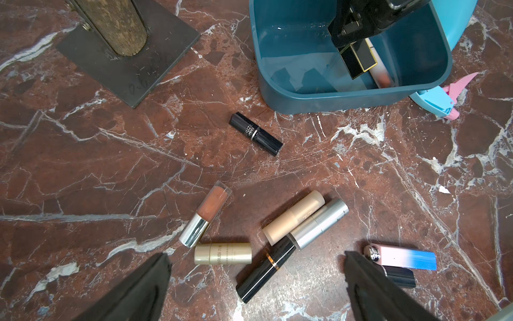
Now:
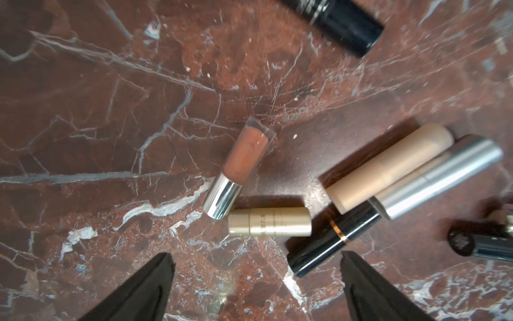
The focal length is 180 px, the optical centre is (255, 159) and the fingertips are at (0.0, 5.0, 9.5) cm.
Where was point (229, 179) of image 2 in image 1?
[201, 217]
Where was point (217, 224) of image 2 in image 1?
[185, 260]
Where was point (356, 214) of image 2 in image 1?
[281, 246]
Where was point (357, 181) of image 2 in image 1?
[279, 222]
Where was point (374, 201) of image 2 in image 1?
[290, 236]
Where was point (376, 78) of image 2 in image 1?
[285, 166]
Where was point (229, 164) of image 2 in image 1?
[202, 207]
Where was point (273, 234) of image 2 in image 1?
[225, 262]
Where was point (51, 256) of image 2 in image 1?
[18, 297]
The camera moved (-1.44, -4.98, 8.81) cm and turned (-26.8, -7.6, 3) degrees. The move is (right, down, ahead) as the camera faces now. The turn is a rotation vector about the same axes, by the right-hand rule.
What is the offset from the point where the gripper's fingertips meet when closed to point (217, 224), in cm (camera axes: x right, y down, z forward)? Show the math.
Match in image 1: (185, 260)
Lens distortion: small
Corrected for the turn = (185, 260) rotated by (26.8, 7.6, -3) degrees = (221, 167)
Disparity in y = 167 - 224 = -57 px
Pixels from centre = 167 - 159 = 8 px
Depth = (focal length * move down - pixels from centre * move ahead) / disparity = (180 * (-4.98) - 8 * 8.81) / (-57) = (-896.4 - 70.48) / (-57) = -966.88 / (-57) = 17.0 cm
Right of the camera ≈ -3.6 cm
Down from the camera ≈ 5.7 cm
Offset = (right, down, depth) - fingertips = (-3.6, 5.7, 17.0) - (0.0, 5.0, 9.5) = (-3.6, 0.7, 7.5) cm
Between the fingers? no
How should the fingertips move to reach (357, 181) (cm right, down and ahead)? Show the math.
Match in image 1: (279, 222)
Lens distortion: small
Corrected for the turn = (279, 222) rotated by (26.8, 7.6, -3) degrees = (304, 134)
Disparity in x = 304 - 357 = -53 px
Pixels from centre = 304 - 255 = 49 px
Depth = (focal length * move right - pixels from centre * move ahead) / disparity = (180 * (-1.44) - 49 * 8.81) / (-53) = (-259.2 - 431.69) / (-53) = -690.89 / (-53) = 13.0 cm
Right of the camera = (x - centre x) * depth / focal length = (357 - 255) * 13.0 / 180 = 7.4 cm
Down from the camera = (y - centre y) * depth / focal length = (181 - 159) * 13.0 / 180 = 1.6 cm
Offset = (right, down, depth) - fingertips = (7.4, 1.6, 13.0) - (0.0, 5.0, 9.5) = (7.4, -3.4, 3.5) cm
Between the fingers? no
